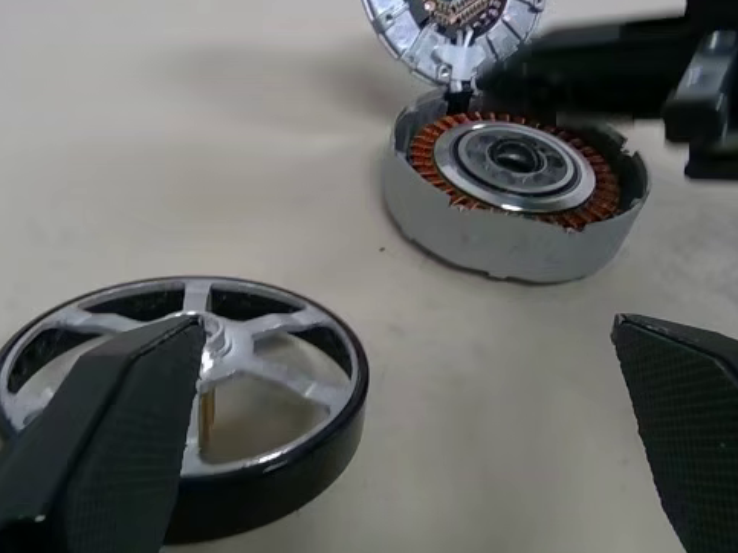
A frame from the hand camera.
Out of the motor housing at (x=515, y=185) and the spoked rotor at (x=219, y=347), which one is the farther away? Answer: The motor housing is the more distant one.
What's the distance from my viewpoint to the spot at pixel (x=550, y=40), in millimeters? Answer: I'd estimate 203 mm.
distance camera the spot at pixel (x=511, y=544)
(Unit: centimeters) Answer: It's about 13.7 cm away.
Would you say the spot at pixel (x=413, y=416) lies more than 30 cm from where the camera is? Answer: No.
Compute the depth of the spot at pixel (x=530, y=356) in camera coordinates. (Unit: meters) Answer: Somewhere near 0.182 m.
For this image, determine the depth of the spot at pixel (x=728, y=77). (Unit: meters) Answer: About 0.140 m from the camera.
